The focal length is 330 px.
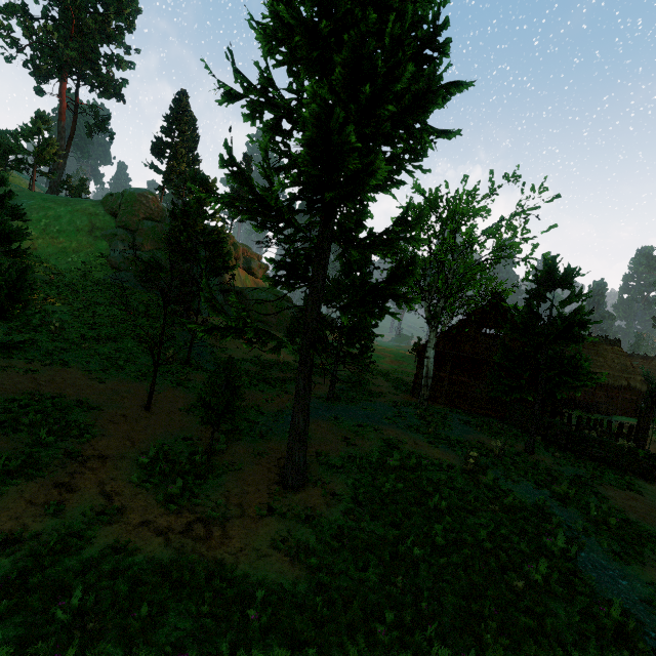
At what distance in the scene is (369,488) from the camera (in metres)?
10.9

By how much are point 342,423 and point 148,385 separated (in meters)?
9.94

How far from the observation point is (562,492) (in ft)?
38.1

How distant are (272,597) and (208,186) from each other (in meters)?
25.0

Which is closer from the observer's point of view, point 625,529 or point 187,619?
point 187,619

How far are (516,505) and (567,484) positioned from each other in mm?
3656

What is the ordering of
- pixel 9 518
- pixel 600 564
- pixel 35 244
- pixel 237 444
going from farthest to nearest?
pixel 35 244 > pixel 237 444 > pixel 600 564 > pixel 9 518

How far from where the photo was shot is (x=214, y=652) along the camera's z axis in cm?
554

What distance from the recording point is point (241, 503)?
31.5ft

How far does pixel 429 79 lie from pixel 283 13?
3.55 metres

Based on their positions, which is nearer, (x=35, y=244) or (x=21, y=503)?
(x=21, y=503)

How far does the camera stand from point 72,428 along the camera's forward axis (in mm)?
11125

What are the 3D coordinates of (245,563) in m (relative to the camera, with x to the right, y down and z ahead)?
(-1.89, 5.40, 7.53)

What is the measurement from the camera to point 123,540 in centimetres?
750

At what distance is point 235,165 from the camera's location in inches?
333

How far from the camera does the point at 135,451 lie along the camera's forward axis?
36.1 ft

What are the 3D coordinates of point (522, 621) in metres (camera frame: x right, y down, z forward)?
(3.87, 5.85, 6.54)

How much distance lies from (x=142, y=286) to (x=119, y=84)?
37.9 m

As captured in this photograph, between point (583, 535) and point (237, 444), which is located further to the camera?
point (237, 444)

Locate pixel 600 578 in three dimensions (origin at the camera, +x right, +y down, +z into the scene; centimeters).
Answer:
(640, 590, 772)

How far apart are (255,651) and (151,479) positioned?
577 cm

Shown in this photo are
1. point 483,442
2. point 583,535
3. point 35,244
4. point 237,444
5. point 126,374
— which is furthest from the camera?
point 35,244

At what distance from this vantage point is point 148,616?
5898 millimetres
